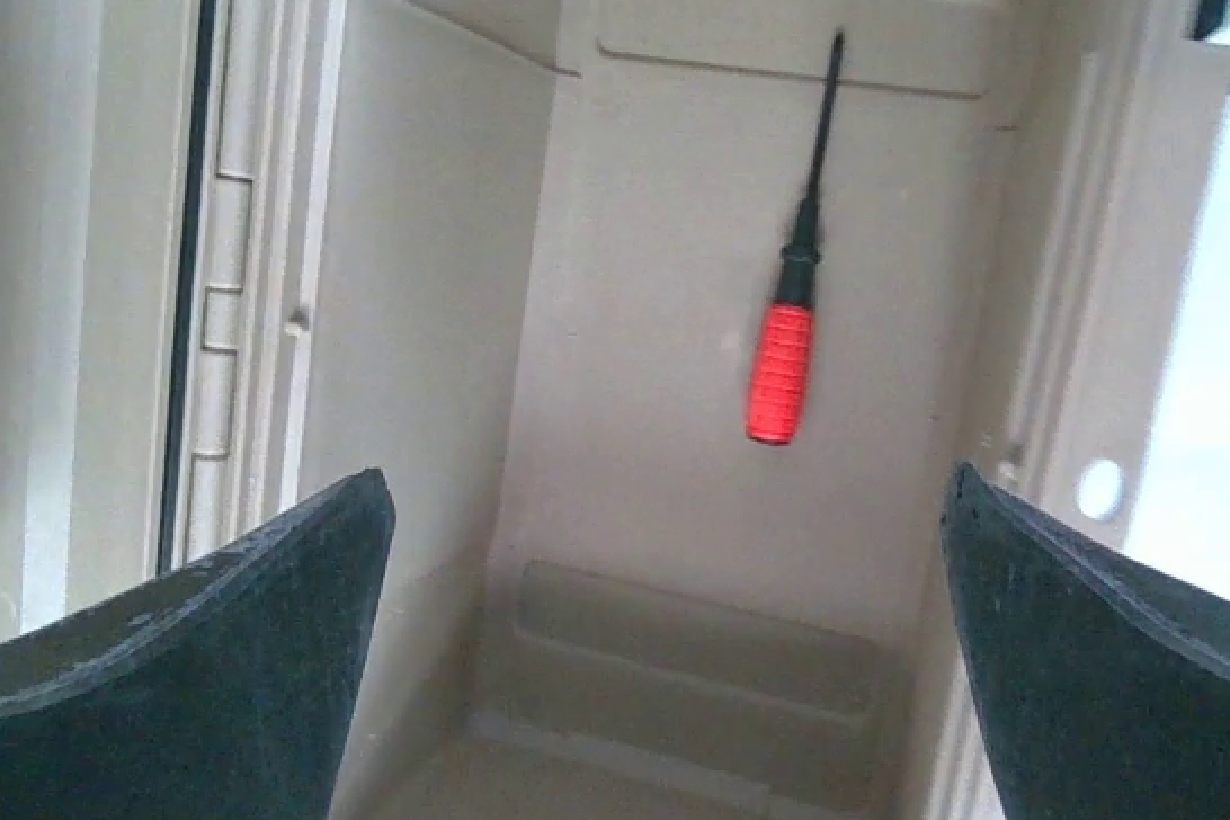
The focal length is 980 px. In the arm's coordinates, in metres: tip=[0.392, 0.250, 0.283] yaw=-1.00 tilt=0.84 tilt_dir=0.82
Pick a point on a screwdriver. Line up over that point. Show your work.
Screwdriver: pixel (782, 366)
Where the gripper would land: (839, 368)
Offset right in the image ≈ -0.021 m
Offset up in the image ≈ 0.002 m
Image right, in the arm's axes = (cos(yaw), sin(yaw)) = (cos(-1.00), sin(-1.00)) = (0.540, -0.841)
Image up, in the arm's axes = (-sin(yaw), cos(yaw)) = (0.841, 0.540)
Move = offset right * image right + offset up * image up = -0.021 * (0.540, -0.841) + 0.002 * (0.841, 0.540) = (-0.010, 0.019) m
Target = tip + move = (0.392, 0.250) + (-0.010, 0.019) = (0.382, 0.269) m
Distance to move = sqrt((-0.010)^2 + 0.019^2) = 0.021 m
Lined up to begin with (within 0.02 m)? 0.021 >= 0.02, so no
